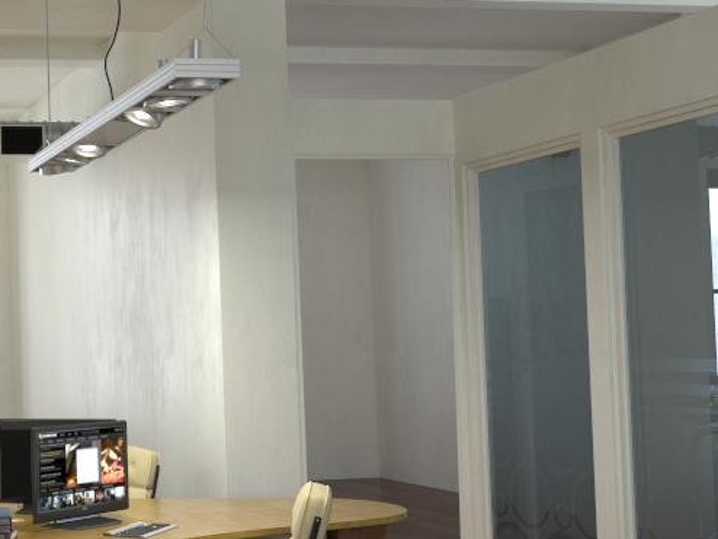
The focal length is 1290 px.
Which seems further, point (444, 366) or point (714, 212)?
point (444, 366)

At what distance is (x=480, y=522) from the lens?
31.5 feet

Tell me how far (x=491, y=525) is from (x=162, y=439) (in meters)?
2.45

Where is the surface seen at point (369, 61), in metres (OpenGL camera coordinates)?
(0.08, 1.93, -12.61)

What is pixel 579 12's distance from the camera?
470 inches

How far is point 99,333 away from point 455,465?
211 inches

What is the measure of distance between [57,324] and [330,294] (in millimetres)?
4706

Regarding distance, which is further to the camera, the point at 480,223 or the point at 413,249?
the point at 413,249

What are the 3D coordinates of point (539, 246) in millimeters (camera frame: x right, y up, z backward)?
(1104, 146, -9073)

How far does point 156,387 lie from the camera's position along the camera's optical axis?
402 inches

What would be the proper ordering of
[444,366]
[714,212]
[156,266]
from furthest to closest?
1. [444,366]
2. [156,266]
3. [714,212]

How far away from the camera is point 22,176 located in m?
14.5

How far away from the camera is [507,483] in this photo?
370 inches

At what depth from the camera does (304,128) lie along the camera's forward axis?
931 cm

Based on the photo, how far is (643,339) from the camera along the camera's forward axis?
821 cm

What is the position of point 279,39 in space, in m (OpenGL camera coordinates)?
(-0.54, 1.60, -9.27)

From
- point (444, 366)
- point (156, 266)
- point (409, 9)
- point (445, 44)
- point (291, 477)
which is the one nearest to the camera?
point (291, 477)

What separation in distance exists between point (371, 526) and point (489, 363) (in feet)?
7.73

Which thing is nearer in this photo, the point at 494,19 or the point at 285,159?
the point at 285,159

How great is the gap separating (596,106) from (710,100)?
2.90 ft

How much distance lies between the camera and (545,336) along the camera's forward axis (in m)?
9.02

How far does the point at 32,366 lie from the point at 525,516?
22.1 ft

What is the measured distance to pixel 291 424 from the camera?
912 centimetres
